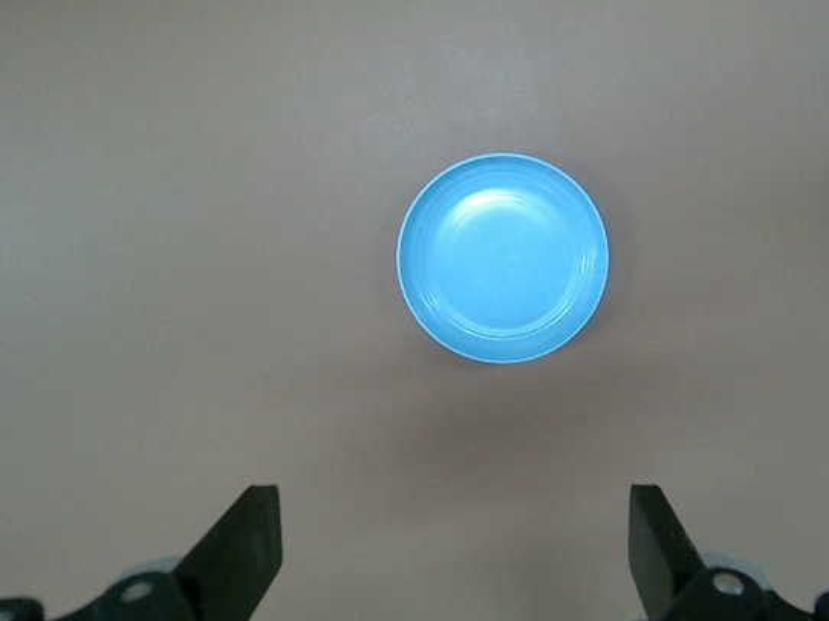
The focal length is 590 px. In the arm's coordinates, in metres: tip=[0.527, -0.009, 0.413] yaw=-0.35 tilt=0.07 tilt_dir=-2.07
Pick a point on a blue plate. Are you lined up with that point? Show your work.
Blue plate: at (500, 243)
Spot straight below the gripper: (488, 270)
Gap right in the picture ~ 0.013 m
Gap up in the picture ~ 0.025 m
Picture right, in the arm's axes = (cos(yaw), sin(yaw)) = (cos(-0.35), sin(-0.35)) = (0.939, -0.343)
Picture up, in the arm's axes = (-sin(yaw), cos(yaw)) = (0.343, 0.939)
Move = gap right * picture right + gap up * picture up = 0.013 * (0.939, -0.343) + 0.025 * (0.343, 0.939) = (0.021, 0.019) m
Goal = tip + move = (0.527, -0.009) + (0.021, 0.019) = (0.548, 0.010) m
Distance to move = sqrt(0.021**2 + 0.019**2) = 0.028 m
Lined up (within 0.02 m)? 0.028 >= 0.02, so no
